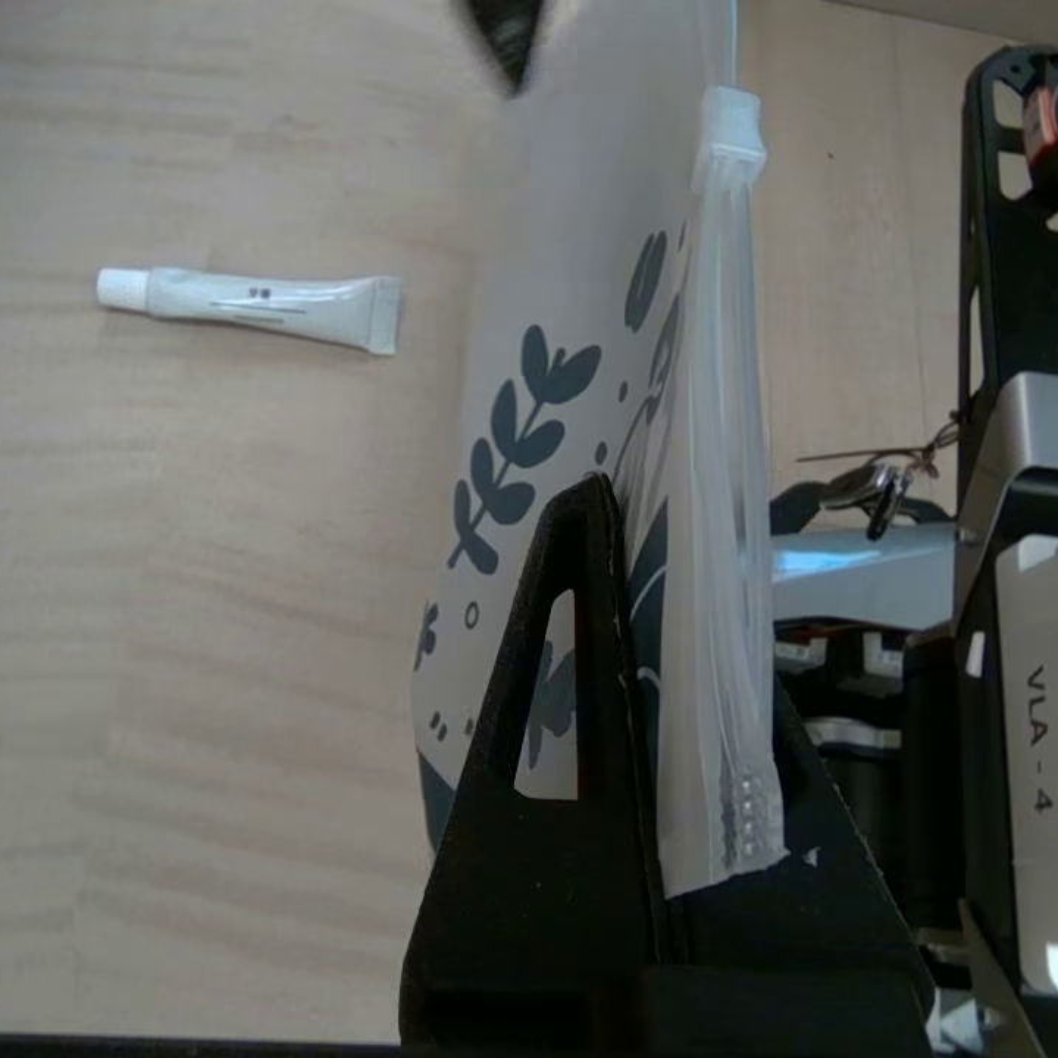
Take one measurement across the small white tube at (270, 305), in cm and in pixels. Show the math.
True span ≈ 7.6 cm
Edge pixels: (97, 291), (398, 317)
Span in pixels = √((398 - 97)² + (317 - 291)²) = 302 px
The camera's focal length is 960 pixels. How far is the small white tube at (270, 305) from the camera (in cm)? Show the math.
Distance = focal length · true span / span in pixels = 960 · 7.6 / 302 = 24.2 cm
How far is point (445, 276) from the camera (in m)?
0.26
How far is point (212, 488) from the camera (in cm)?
23.4
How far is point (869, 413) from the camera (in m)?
1.14
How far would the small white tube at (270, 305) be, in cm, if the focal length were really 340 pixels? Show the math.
Distance = focal length · true span / span in pixels = 340 · 7.6 / 302 = 8.6 cm
